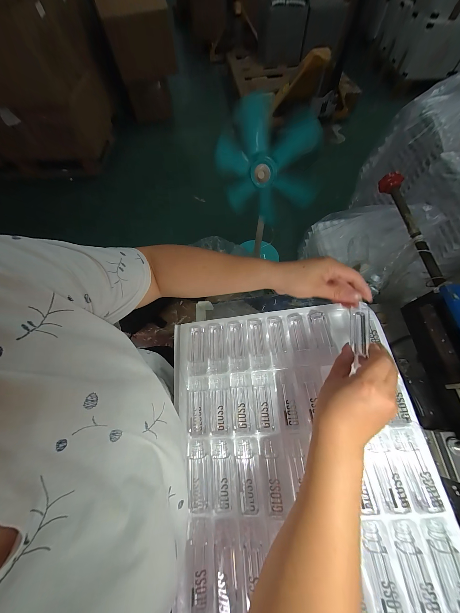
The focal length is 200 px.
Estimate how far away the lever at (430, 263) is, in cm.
41.6
